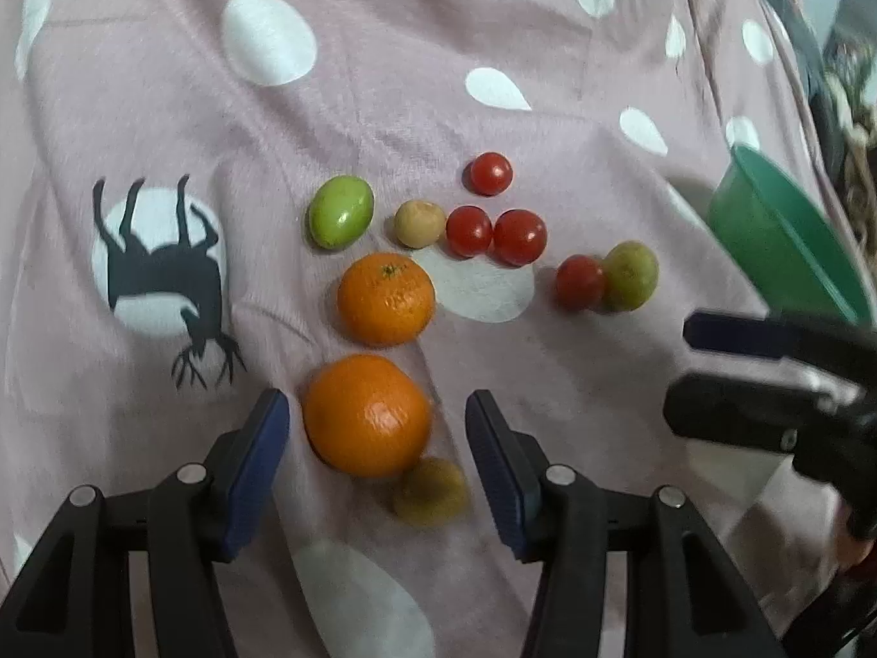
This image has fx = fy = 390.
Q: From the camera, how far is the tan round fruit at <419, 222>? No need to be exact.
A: Maybe 20 centimeters.
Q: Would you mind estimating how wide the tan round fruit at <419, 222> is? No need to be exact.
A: Something like 3 centimeters.
